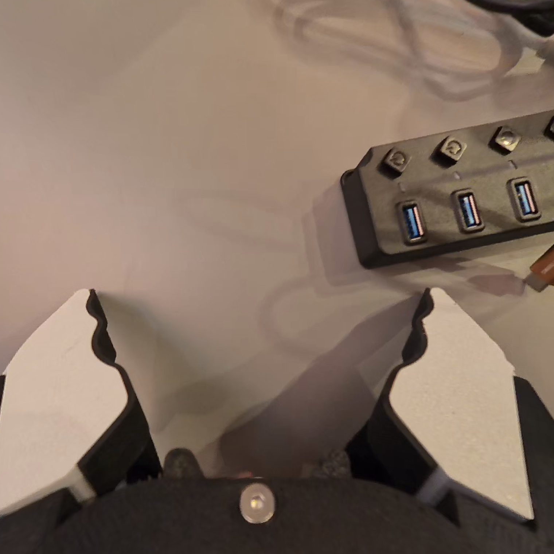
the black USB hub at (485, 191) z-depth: 121 mm
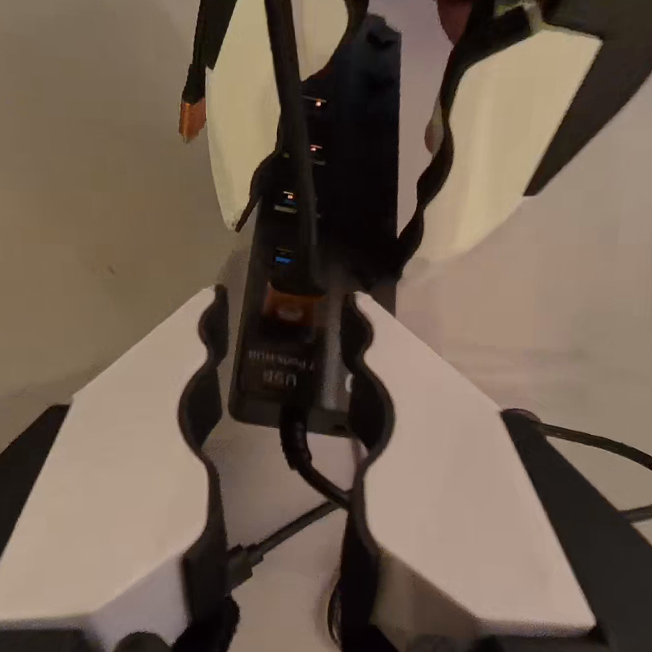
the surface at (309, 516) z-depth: 226 mm
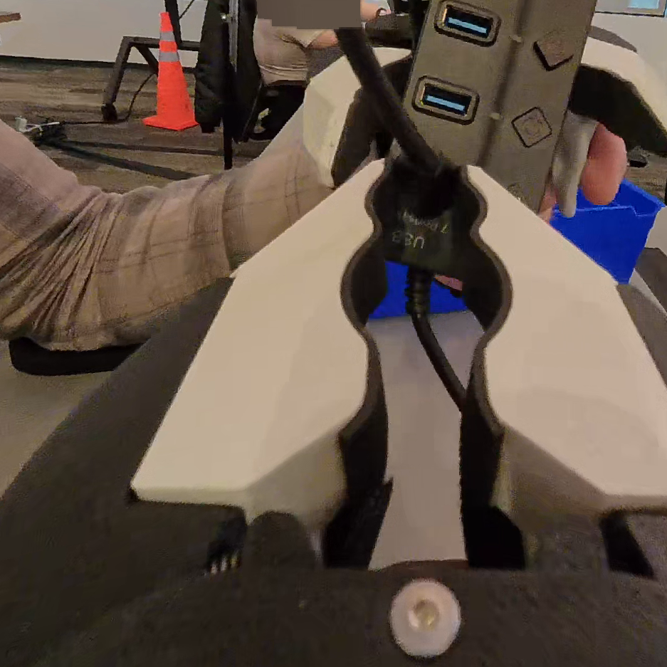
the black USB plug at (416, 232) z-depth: 139 mm
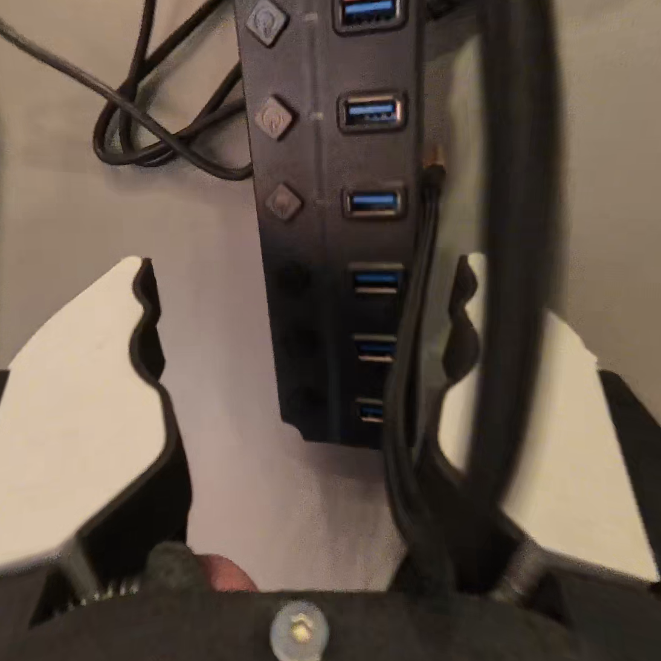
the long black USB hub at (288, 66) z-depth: 116 mm
